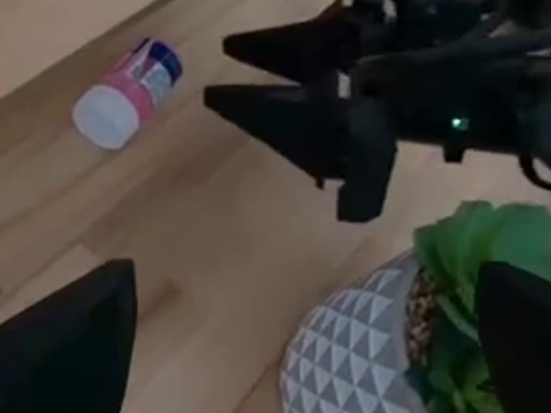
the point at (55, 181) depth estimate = 39.9 centimeters
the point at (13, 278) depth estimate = 36.4 centimeters
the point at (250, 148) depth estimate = 47.7 centimeters
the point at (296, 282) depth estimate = 44.8 centimeters
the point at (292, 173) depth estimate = 48.6 centimeters
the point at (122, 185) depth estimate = 41.8 centimeters
